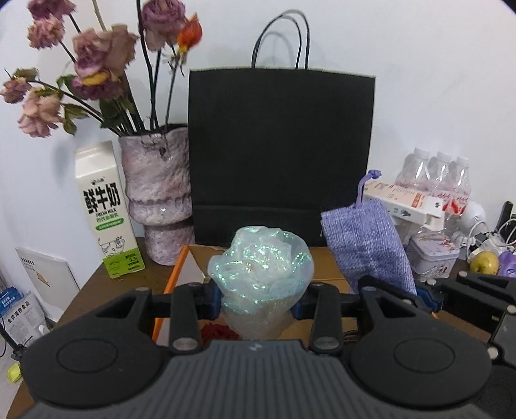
Operator: Facing the lens head-on, would the milk carton near <97, 176> be off to your left or right?
Robot: right
Operator: Because of the milk carton near <97, 176>, which side of the frame is the safe lane, right or left?
Robot: right
